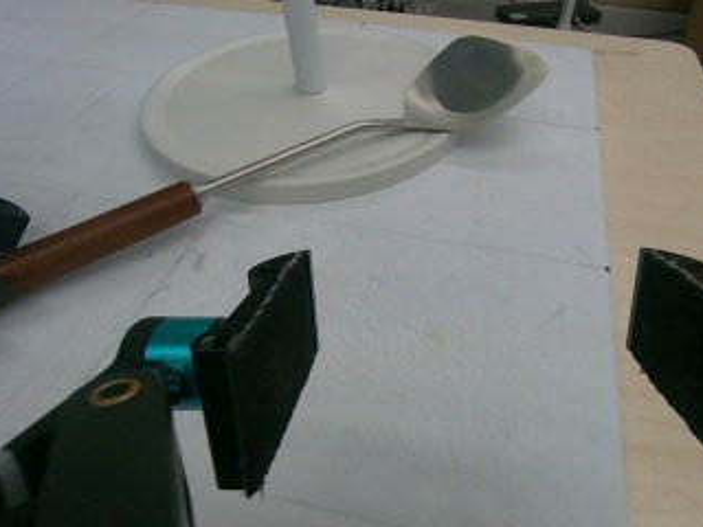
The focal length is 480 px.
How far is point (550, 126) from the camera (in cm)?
30.7
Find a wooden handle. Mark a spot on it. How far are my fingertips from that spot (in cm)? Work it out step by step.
Where the fingertips would meet: at (461, 290), depth ≈ 11.2 cm
Wooden handle: at (31, 266), depth ≈ 19.4 cm
Forward = object depth - fingertip depth = 19.4 - 11.2 = 8.2 cm
Right of the fingertips ≈ -17.0 cm
Down from the fingertips ≈ -0.5 cm
Total distance = √(forward² + right² + down²) = √(8.2² + (-17.0)² + (-0.5)²) = 18.9 cm
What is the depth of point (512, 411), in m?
0.173
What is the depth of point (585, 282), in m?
0.217
